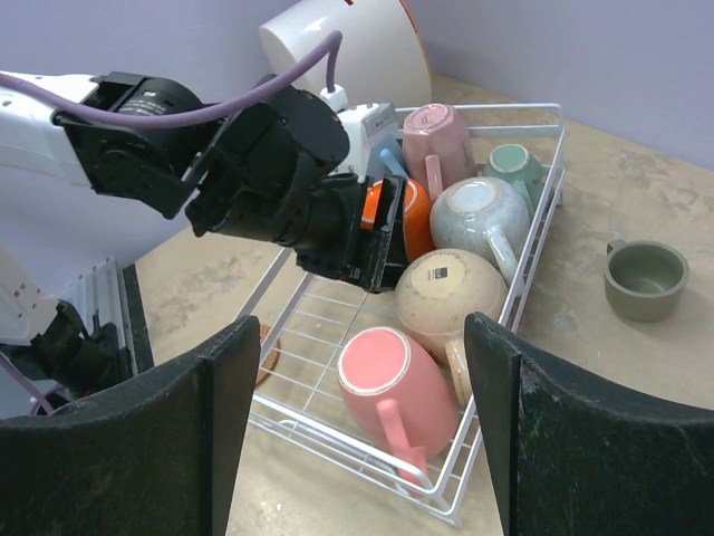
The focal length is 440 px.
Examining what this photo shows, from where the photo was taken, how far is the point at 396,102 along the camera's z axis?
25.62 inches

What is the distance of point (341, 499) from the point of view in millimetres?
410

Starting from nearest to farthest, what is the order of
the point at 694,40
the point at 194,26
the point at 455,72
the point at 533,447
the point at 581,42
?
1. the point at 533,447
2. the point at 694,40
3. the point at 581,42
4. the point at 194,26
5. the point at 455,72

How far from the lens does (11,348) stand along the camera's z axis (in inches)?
20.20

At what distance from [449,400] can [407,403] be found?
46mm

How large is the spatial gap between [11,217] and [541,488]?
2.982 ft

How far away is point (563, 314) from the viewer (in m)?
0.452

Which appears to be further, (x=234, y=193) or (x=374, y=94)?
(x=374, y=94)

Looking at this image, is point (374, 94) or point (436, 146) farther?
point (374, 94)

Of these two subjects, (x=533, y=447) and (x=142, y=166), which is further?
(x=142, y=166)

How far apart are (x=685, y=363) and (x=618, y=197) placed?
0.737ft

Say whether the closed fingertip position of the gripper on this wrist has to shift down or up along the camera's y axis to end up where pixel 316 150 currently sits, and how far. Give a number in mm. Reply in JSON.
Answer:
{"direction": "up", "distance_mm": 93}

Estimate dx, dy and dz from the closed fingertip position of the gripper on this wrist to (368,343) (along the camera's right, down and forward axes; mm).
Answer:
(4, 36, 179)

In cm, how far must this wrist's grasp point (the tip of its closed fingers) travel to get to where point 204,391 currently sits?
6.3

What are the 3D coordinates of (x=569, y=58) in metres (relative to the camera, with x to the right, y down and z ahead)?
(0.280, -0.294, 0.592)

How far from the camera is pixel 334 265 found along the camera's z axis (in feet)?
1.238

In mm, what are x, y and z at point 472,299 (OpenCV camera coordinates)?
(85, 20, 346)

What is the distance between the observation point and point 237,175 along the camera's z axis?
28.5 centimetres

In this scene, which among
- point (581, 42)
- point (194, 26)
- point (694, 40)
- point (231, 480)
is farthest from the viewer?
point (194, 26)

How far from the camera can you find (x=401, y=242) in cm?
40.1

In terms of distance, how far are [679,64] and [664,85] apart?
0.100ft

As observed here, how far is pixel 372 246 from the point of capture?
14.60 inches

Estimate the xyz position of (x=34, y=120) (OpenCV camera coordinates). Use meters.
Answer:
(-0.207, -0.096, 0.271)

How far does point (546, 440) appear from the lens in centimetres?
8.3

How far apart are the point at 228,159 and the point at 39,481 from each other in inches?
9.77

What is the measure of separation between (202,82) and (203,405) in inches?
30.77

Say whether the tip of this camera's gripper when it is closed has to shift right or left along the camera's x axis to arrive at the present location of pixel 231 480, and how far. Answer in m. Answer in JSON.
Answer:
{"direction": "left", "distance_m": 0.035}
